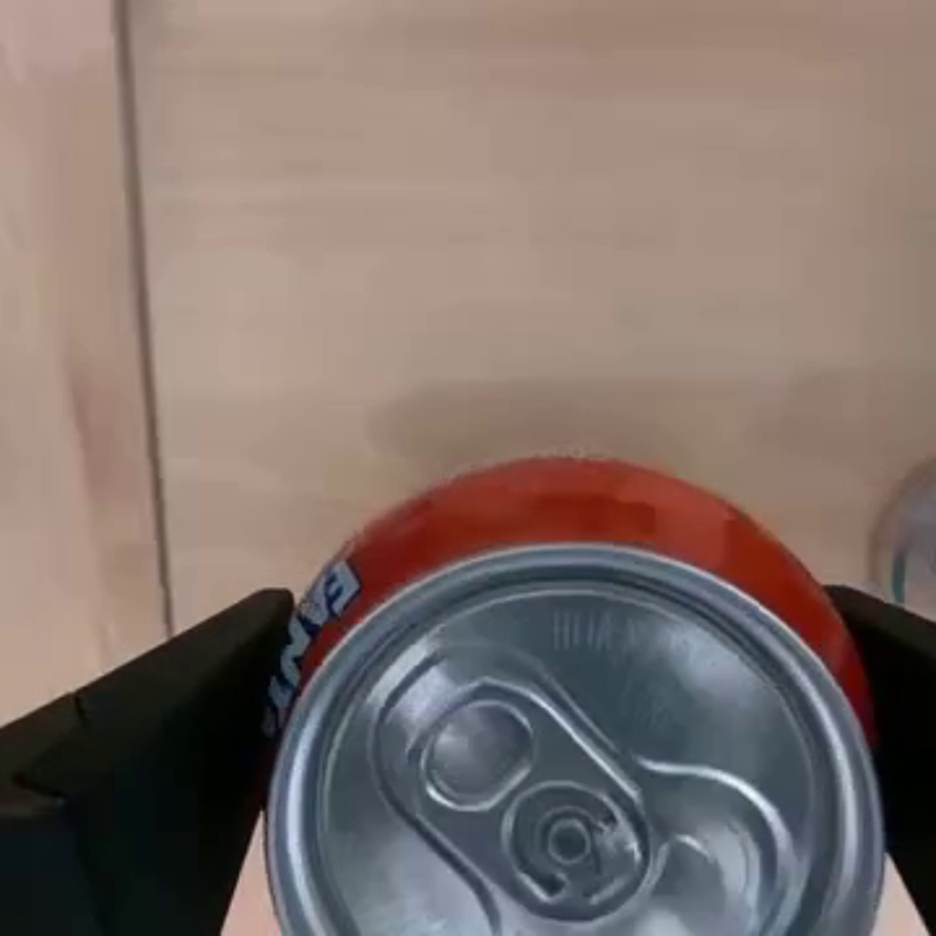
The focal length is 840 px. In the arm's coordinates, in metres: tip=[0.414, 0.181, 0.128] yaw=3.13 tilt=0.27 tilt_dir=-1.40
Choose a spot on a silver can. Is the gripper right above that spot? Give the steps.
Silver can: at (573, 763)
Going straight down, the gripper lands at: (564, 617)
Error right in the image ≈ 0.000 m
Error up in the image ≈ -0.008 m
Image right, in the arm's axes = (cos(yaw), sin(yaw)) = (cos(3.13), sin(3.13)) = (-1.000, 0.012)
Image up, in the arm's axes = (-sin(yaw), cos(yaw)) = (-0.012, -1.000)
Move = error right × image right + error up × image up = 0.000 × (-1.000, 0.012) + (-0.008) × (-0.012, -1.000) = (0.000, 0.008) m
Goal = tip + move = (0.414, 0.181) + (0.000, 0.008) = (0.414, 0.189) m
Distance to move = √(0.000² + 0.008²) = 0.008 m
Lined up (within 0.02 m)? 0.008 < 0.02, so yes
